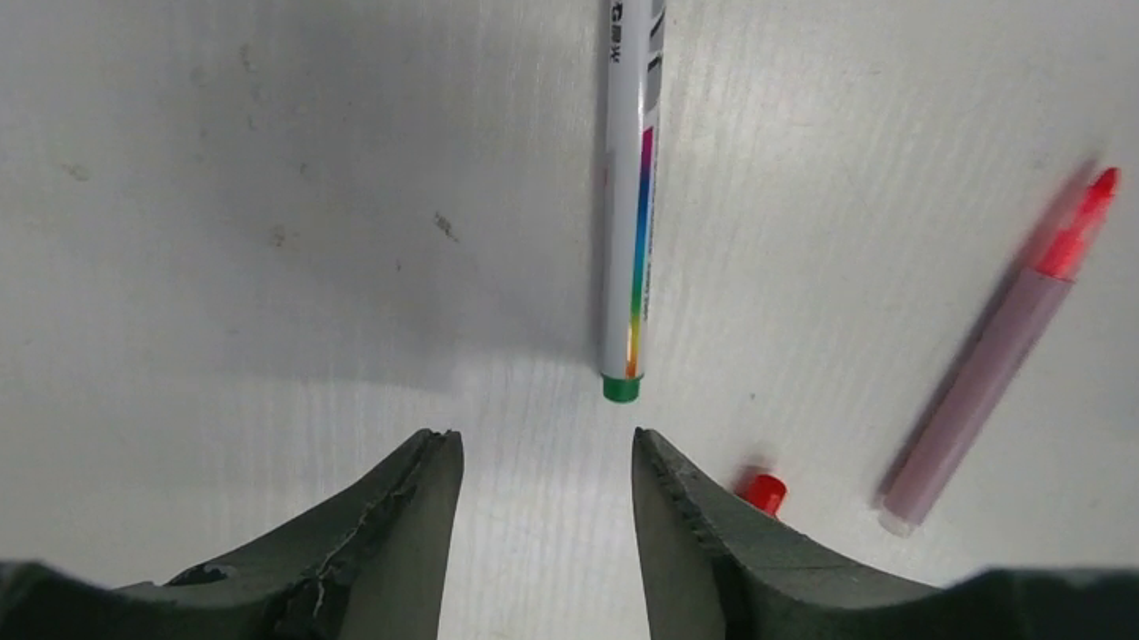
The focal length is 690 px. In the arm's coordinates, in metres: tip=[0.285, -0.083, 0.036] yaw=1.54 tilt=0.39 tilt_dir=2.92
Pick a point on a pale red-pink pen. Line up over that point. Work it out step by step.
Pale red-pink pen: at (1045, 282)
Going straight down, the gripper lands at: (536, 379)
Error right in the picture ≈ 0.120 m
Error up in the picture ≈ 0.024 m
Picture right, in the arm's axes = (cos(yaw), sin(yaw)) = (cos(1.54), sin(1.54)) = (0.031, 1.000)
Picture up, in the arm's axes = (-sin(yaw), cos(yaw)) = (-1.000, 0.031)
Move = error right × picture right + error up × picture up = 0.120 × (0.031, 1.000) + 0.024 × (-1.000, 0.031) = (-0.020, 0.121) m
Target = tip + move = (0.285, -0.083) + (-0.020, 0.121) = (0.265, 0.038) m
Length of the move = √((-0.020)² + 0.121²) = 0.123 m
Lined up before the move (within 0.02 m)? 0.123 ≥ 0.02, so no
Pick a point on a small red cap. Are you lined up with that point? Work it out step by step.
Small red cap: at (760, 484)
Going straight down, the gripper lands at: (536, 379)
Error right in the picture ≈ 0.060 m
Error up in the picture ≈ -0.035 m
Picture right, in the arm's axes = (cos(yaw), sin(yaw)) = (cos(1.54), sin(1.54)) = (0.031, 1.000)
Picture up, in the arm's axes = (-sin(yaw), cos(yaw)) = (-1.000, 0.031)
Move = error right × picture right + error up × picture up = 0.060 × (0.031, 1.000) + (-0.035) × (-1.000, 0.031) = (0.037, 0.059) m
Target = tip + move = (0.285, -0.083) + (0.037, 0.059) = (0.322, -0.024) m
Length of the move = √(0.037² + 0.059²) = 0.070 m
Lined up (within 0.02 m)? 0.070 ≥ 0.02, so no
